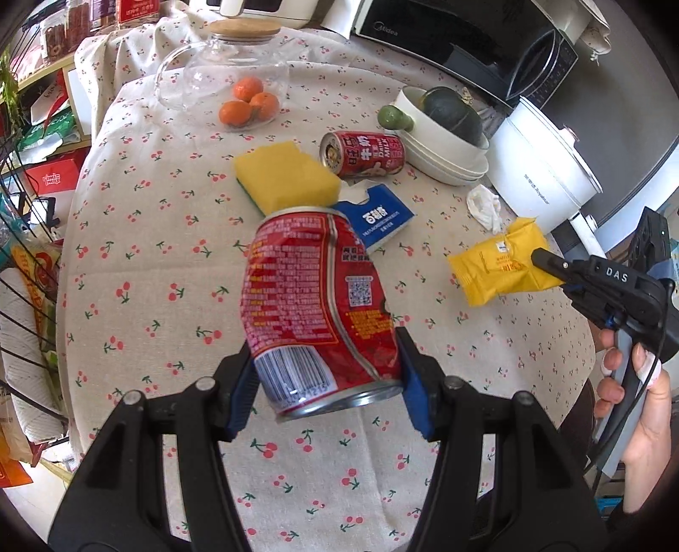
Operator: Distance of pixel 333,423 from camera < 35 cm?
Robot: Yep
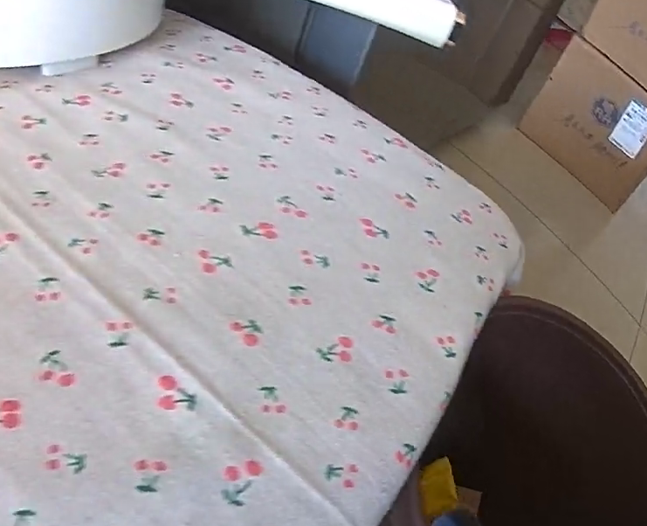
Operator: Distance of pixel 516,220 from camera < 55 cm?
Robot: Nope
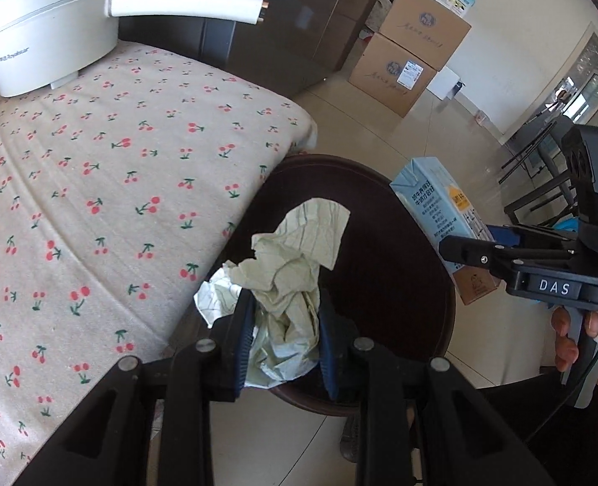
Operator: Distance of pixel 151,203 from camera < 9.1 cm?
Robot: Nope
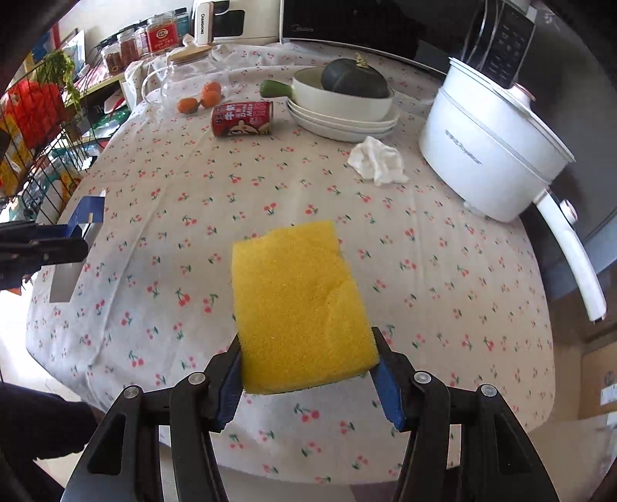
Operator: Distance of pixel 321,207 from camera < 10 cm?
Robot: Nope
